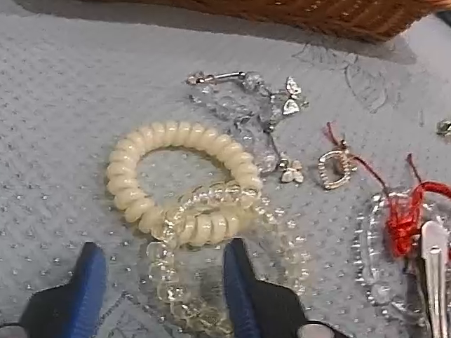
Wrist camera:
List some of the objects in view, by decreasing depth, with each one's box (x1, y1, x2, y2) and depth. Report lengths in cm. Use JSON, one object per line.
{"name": "silver hair clip", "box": [187, 71, 309, 184], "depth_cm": 18.6}
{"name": "cream spiral hair tie", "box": [107, 121, 262, 247], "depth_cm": 13.7}
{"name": "clear beaded bracelet", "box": [147, 182, 310, 337], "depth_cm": 12.2}

